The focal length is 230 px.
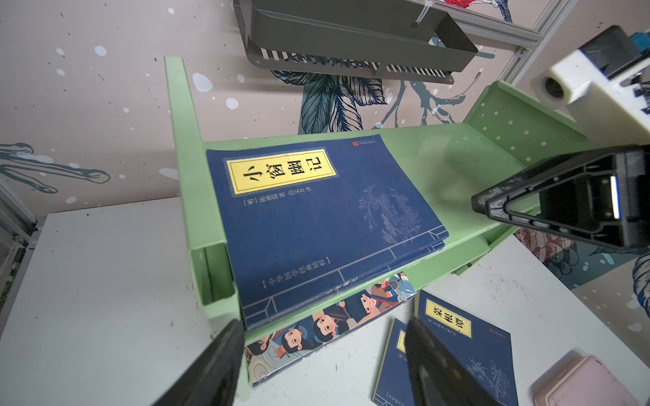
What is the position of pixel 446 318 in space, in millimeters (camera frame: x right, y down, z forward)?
(241, 223, 451)

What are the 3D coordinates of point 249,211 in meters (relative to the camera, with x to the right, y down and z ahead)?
(-0.055, 0.010, 0.171)

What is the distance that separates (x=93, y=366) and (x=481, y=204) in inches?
20.69

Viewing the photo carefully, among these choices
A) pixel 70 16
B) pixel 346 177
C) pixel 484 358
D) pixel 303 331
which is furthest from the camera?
pixel 484 358

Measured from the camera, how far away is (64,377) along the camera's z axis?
30.5 centimetres

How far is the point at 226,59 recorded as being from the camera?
0.411 meters

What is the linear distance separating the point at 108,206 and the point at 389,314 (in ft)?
2.065

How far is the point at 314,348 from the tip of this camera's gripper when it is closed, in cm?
19.4

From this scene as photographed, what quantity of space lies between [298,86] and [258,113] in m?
0.104

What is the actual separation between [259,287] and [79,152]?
1.621ft

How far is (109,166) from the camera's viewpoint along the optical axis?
1.457ft

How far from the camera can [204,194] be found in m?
0.099

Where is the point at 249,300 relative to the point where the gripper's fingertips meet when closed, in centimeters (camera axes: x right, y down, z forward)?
(-4.4, 0.7, 4.3)

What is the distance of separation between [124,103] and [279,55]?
0.982 feet

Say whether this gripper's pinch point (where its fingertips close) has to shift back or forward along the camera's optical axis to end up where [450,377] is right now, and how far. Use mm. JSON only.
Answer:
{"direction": "back", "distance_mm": 29}

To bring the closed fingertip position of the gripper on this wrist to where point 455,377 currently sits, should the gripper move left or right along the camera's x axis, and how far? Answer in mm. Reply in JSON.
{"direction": "right", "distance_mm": 38}

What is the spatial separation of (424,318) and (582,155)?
1.205 ft

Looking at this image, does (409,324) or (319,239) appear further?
(319,239)

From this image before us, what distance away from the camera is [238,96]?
46.2 cm

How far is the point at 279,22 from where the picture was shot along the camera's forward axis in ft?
0.838

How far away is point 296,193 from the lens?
0.192 meters

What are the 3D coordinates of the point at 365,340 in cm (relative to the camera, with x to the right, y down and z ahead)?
(7.6, 24.3, 41.7)

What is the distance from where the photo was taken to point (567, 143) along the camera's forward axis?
34.6 cm

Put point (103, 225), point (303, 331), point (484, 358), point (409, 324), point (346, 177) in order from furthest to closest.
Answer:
point (103, 225), point (484, 358), point (303, 331), point (346, 177), point (409, 324)

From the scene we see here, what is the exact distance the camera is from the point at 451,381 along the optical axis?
0.210 ft

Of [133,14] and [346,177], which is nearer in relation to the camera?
[346,177]

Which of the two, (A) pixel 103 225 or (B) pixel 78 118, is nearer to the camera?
(B) pixel 78 118
